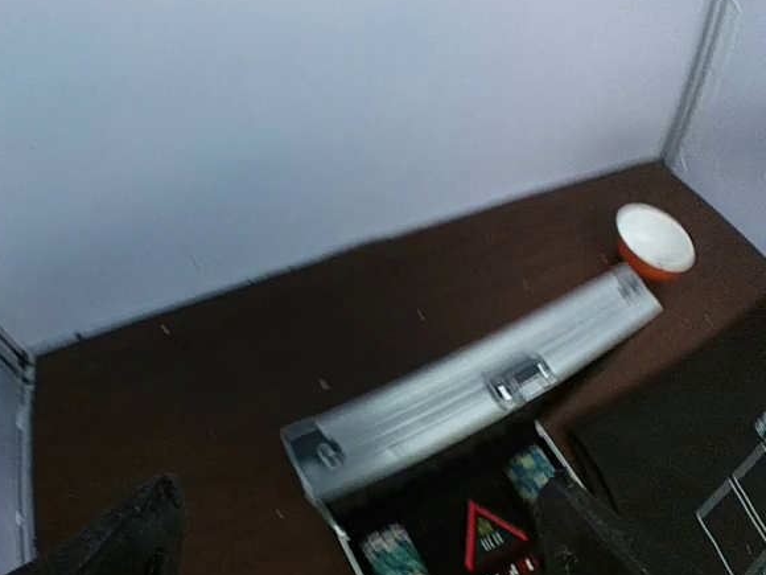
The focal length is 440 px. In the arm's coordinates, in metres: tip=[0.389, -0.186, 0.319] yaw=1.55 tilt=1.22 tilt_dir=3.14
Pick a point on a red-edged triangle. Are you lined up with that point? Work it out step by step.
Red-edged triangle: at (473, 510)
Spot straight below the gripper: below the image
Gap right in the image ≈ 0.082 m
Gap up in the image ≈ 0.070 m
Image right, in the arm's axes = (cos(yaw), sin(yaw)) = (cos(1.55), sin(1.55)) = (0.021, 1.000)
Image up, in the arm's axes = (-sin(yaw), cos(yaw)) = (-1.000, 0.021)
Move = gap right × image right + gap up × image up = 0.082 × (0.021, 1.000) + 0.070 × (-1.000, 0.021) = (-0.068, 0.083) m
New position = tip + move = (0.389, -0.186) + (-0.068, 0.083) = (0.321, -0.103) m
Distance to move = √((-0.068)² + 0.083²) = 0.107 m
Lined up (within 0.02 m)? 0.107 ≥ 0.02, so no
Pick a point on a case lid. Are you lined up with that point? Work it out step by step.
Case lid: at (359, 443)
Spot straight below the gripper: below the image
Gap right in the image ≈ -0.003 m
Gap up in the image ≈ 0.042 m
Image right, in the arm's axes = (cos(yaw), sin(yaw)) = (cos(1.55), sin(1.55)) = (0.021, 1.000)
Image up, in the arm's axes = (-sin(yaw), cos(yaw)) = (-1.000, 0.021)
Move = gap right × image right + gap up × image up = -0.003 × (0.021, 1.000) + 0.042 × (-1.000, 0.021) = (-0.042, -0.002) m
New position = tip + move = (0.389, -0.186) + (-0.042, -0.002) = (0.347, -0.188) m
Distance to move = √((-0.042)² + (-0.002)²) = 0.042 m
Lined up (within 0.02 m)? 0.042 ≥ 0.02, so no
